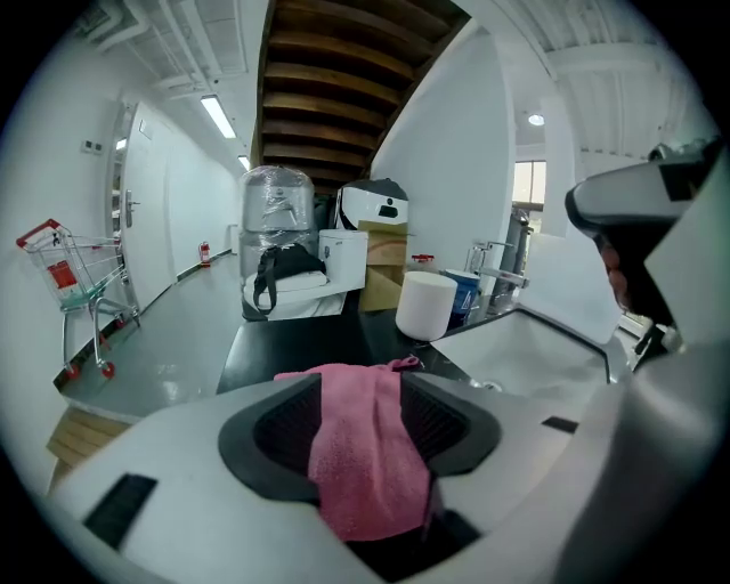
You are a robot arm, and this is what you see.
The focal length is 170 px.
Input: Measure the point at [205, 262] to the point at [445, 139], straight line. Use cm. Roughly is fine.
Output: Looks like 376 cm.
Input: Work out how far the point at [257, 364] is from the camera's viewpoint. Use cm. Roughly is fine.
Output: 18 cm or so.
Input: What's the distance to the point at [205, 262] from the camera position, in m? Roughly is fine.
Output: It's roughly 2.40 m from the lens.
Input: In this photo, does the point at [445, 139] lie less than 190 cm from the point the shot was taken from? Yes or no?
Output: Yes.
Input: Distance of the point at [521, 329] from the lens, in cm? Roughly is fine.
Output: It's 33 cm away.
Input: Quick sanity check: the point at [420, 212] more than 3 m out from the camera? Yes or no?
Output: No.
